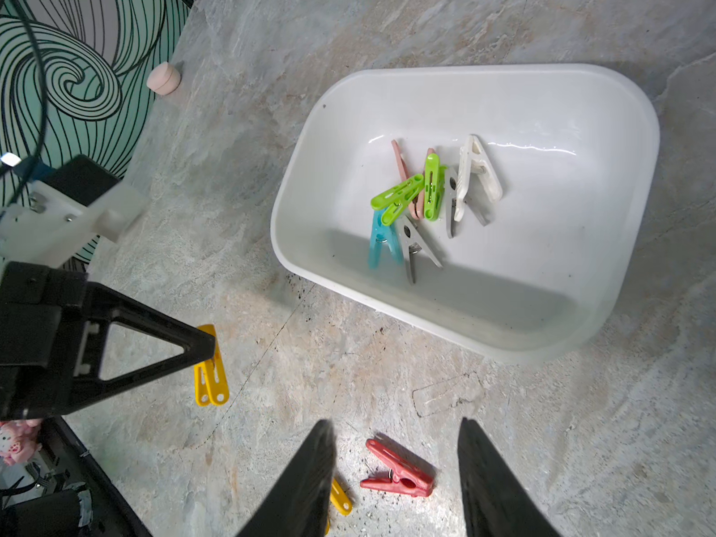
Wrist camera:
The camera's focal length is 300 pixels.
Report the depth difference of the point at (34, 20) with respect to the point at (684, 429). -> Around 13.8 inches deeper.
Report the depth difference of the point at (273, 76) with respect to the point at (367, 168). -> Around 4.6 inches deeper.
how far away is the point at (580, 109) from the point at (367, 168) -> My estimate is 7.1 inches.
